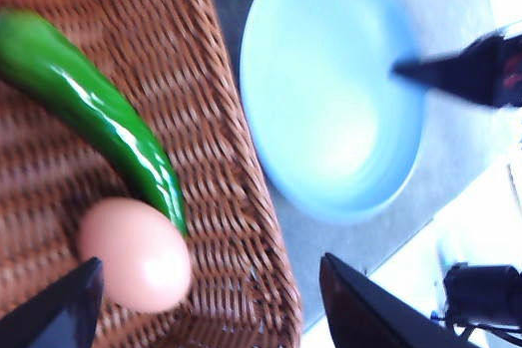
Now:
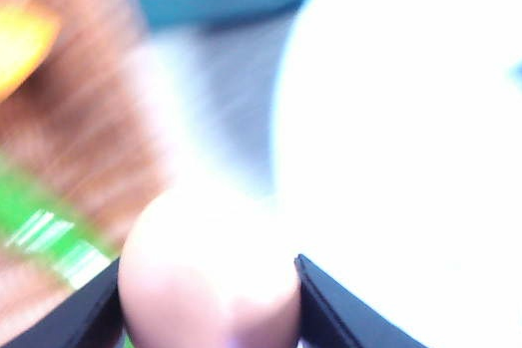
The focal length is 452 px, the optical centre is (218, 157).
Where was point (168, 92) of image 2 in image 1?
hidden
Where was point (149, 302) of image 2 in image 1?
moved
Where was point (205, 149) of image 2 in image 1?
hidden
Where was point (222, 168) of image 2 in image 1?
hidden
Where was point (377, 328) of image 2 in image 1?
on the gripper
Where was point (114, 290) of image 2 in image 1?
on the gripper
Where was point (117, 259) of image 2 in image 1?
moved
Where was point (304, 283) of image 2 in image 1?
on the gripper
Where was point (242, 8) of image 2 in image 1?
out of view
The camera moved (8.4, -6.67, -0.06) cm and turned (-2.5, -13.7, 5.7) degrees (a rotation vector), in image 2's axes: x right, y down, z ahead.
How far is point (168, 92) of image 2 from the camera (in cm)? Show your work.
Same point in image 1: hidden, so can't triangulate
Depth ≈ 30.9 cm
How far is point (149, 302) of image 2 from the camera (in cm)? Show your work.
Same point in image 1: it moved, so can't triangulate
Depth ≈ 8.8 cm
